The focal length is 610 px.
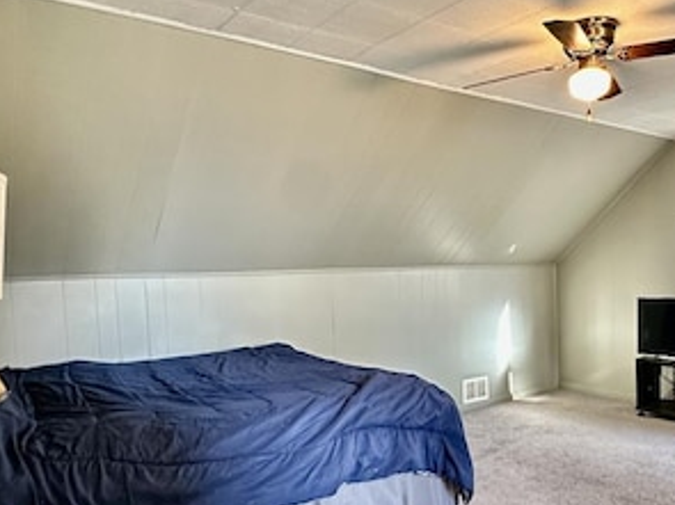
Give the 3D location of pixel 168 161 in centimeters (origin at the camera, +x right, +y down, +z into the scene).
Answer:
(-88, -46, 338)

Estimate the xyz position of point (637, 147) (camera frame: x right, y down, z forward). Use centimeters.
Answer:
(254, -86, 508)

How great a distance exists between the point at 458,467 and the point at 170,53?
7.40 ft

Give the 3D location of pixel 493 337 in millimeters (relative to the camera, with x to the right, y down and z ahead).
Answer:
(1497, 828, 5637)

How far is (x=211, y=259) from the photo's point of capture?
4124mm

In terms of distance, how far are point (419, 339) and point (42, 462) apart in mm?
3621

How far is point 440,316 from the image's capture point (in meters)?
5.30

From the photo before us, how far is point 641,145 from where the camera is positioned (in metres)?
5.07

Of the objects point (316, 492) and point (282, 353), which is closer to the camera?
point (316, 492)

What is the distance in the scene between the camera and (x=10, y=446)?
6.28 feet

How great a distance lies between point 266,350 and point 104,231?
120cm

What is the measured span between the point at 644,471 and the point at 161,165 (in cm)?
341

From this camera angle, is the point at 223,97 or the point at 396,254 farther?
the point at 396,254

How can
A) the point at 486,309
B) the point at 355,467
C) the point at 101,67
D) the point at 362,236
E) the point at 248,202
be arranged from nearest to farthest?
the point at 355,467, the point at 101,67, the point at 248,202, the point at 362,236, the point at 486,309

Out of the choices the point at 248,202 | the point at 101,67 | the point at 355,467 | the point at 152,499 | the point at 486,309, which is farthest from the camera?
the point at 486,309

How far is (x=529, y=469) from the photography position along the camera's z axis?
378 cm

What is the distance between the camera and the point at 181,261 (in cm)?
405

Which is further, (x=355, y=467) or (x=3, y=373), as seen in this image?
(x=3, y=373)

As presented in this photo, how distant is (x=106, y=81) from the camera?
9.63 feet

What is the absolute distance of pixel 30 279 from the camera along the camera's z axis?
12.0 ft

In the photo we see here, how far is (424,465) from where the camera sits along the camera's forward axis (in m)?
2.54

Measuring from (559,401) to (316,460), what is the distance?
4.01 metres

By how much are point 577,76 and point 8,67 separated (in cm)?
240
